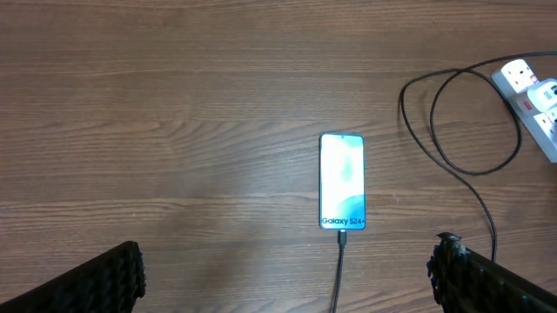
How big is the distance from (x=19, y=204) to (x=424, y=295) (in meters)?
0.635

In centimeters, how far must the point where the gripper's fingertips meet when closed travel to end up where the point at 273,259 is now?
36.5

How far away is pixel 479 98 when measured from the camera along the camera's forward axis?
536mm

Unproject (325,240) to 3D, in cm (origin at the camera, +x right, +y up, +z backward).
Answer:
(7.3, -13.3, -45.3)

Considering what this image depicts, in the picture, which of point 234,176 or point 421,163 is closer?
point 234,176

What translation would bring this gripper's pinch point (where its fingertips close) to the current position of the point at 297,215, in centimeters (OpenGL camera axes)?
(2.9, -5.9, -35.9)

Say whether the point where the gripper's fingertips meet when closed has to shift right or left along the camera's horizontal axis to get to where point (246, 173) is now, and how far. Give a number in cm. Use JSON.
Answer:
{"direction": "left", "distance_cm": 5.1}

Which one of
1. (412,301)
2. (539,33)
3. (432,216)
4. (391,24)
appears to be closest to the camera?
(412,301)

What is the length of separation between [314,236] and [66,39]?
0.514 metres

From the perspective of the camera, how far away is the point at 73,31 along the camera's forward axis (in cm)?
46.0

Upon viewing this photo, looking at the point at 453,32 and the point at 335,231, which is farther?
the point at 453,32

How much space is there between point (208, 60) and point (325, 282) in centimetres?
41.1

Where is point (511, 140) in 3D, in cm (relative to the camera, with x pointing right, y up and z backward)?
(43.9, 3.2, -52.9)

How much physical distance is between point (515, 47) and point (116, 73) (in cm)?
75.8

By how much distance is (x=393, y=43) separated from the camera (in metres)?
0.532

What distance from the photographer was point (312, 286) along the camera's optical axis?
1.438 feet

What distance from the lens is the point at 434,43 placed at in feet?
1.788

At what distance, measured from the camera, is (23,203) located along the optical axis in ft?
1.334

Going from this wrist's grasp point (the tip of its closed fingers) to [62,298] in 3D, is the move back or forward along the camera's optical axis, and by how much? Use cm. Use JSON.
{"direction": "back", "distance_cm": 3.7}

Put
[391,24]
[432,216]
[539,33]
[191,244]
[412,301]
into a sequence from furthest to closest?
[539,33]
[391,24]
[432,216]
[412,301]
[191,244]

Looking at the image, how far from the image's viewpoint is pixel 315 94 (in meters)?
0.494

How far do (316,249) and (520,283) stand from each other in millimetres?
397

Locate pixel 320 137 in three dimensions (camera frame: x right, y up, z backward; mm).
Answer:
(69, 33, -478)

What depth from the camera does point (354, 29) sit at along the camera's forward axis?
0.527 metres

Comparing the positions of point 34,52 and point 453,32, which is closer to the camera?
point 34,52

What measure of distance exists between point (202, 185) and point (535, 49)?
2.329 ft

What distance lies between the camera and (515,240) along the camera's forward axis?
1.626ft
